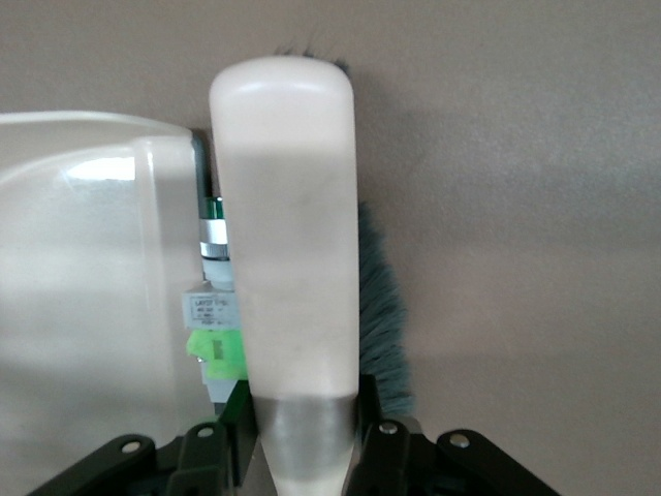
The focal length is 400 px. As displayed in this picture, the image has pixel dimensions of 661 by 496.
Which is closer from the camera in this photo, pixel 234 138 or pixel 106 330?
pixel 234 138

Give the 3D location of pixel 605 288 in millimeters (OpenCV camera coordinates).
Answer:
(109, 16, 159)

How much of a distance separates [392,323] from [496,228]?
2.24 inches

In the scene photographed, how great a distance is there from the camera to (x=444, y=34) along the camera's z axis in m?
0.147

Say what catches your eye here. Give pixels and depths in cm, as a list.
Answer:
- white-and-green component (215, 333): 15.1 cm
- grey bristles (382, 320): 16.8 cm
- brush handle (284, 228): 11.3 cm

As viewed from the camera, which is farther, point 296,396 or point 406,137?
point 406,137

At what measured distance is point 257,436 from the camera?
15.3 centimetres

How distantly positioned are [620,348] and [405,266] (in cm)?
9.5

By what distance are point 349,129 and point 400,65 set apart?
0.184 feet

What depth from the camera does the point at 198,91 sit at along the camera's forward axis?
16.0 centimetres

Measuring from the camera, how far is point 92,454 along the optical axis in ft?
0.344

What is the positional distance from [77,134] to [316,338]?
129 millimetres

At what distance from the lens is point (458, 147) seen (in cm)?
15.4

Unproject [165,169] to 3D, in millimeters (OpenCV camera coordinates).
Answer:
(-70, -33, 166)

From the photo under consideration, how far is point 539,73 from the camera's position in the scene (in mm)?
147

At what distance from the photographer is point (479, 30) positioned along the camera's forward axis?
0.146 meters

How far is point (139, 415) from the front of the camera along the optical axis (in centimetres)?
18.9

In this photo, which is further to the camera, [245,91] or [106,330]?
[106,330]
